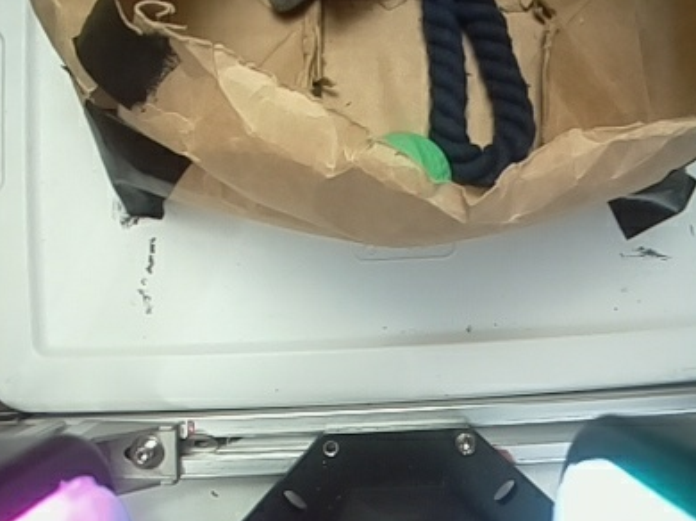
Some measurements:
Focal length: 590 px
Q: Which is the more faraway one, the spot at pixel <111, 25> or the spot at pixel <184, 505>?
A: spot at pixel <184, 505>
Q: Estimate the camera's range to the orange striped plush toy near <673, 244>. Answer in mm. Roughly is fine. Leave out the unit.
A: orange striped plush toy not found
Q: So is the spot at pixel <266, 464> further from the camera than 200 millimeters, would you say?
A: yes
